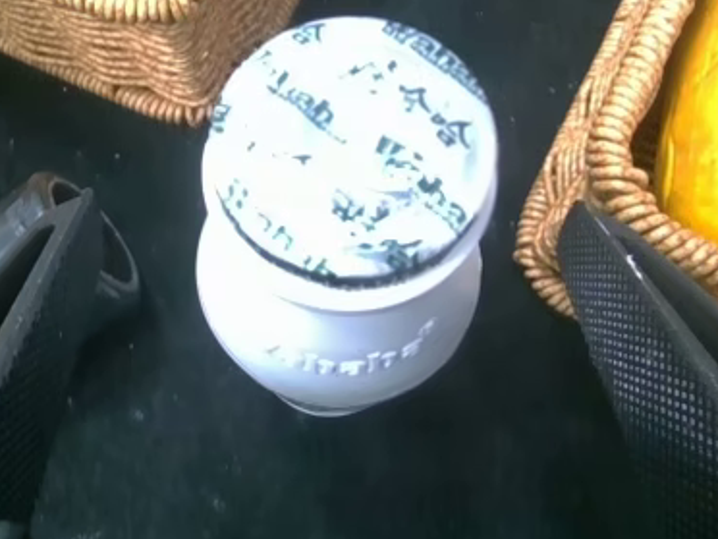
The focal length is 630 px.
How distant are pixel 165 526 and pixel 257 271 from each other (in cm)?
13.3

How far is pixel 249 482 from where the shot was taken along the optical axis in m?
0.190

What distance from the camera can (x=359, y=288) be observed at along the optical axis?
0.085 metres

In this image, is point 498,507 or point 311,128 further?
point 498,507

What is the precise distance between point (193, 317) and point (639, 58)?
0.473 ft

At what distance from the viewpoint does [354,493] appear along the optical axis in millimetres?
191

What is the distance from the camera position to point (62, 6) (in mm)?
170

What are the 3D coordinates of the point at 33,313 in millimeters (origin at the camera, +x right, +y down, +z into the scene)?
(-49, 7, 89)

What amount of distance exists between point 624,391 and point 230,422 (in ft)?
0.401

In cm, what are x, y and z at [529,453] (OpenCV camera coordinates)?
(5.0, 5.5, 19.7)

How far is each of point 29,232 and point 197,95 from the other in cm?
11.2

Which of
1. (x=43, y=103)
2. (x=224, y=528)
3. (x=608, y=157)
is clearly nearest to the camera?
(x=608, y=157)

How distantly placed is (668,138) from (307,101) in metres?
0.130

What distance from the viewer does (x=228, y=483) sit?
0.622 ft

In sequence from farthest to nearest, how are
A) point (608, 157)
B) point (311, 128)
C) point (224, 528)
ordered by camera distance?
point (224, 528) → point (608, 157) → point (311, 128)

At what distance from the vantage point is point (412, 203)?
3.45 inches

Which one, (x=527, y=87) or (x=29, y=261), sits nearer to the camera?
(x=29, y=261)

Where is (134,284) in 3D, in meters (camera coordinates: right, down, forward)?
(-0.066, 0.005, 0.178)

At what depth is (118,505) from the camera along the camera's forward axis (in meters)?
0.186

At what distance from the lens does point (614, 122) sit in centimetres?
14.9

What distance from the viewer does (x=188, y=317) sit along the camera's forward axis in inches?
7.92

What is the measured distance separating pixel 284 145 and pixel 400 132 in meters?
0.017

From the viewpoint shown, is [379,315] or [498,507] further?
[498,507]
